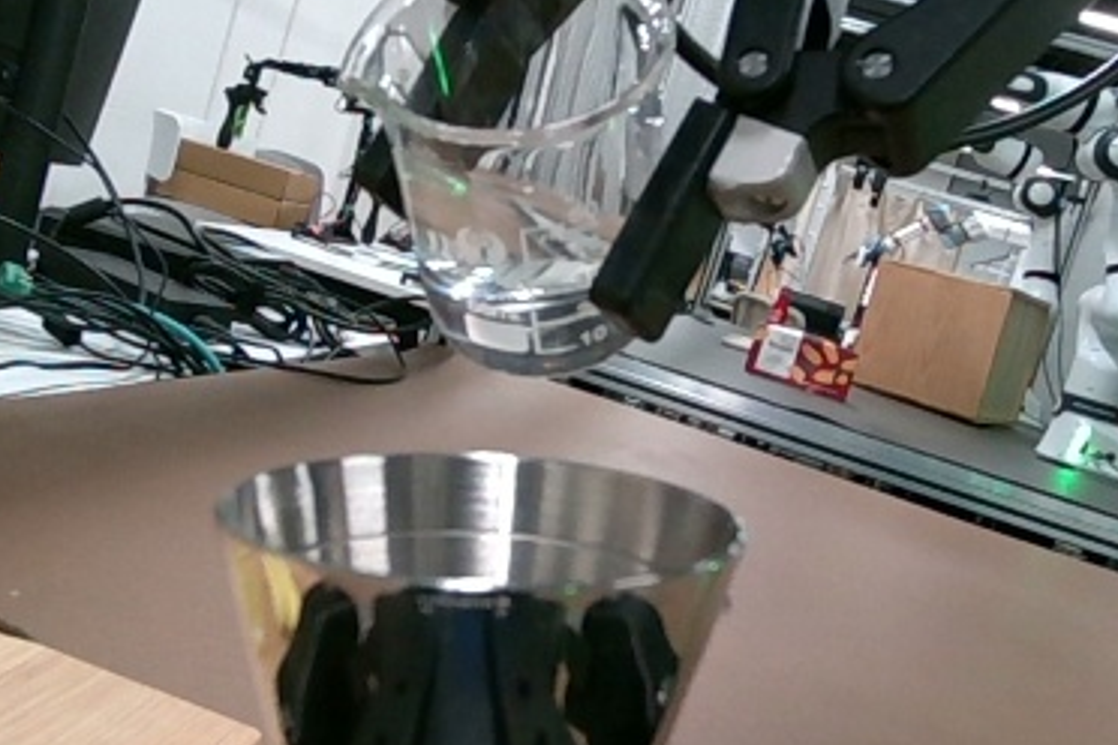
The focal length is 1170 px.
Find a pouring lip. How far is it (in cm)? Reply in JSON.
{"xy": [659, 22], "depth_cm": 20.0}
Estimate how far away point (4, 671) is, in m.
0.334
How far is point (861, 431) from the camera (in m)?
1.916
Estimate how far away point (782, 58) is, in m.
0.203
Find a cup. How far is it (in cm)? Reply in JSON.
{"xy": [515, 67], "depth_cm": 21.4}
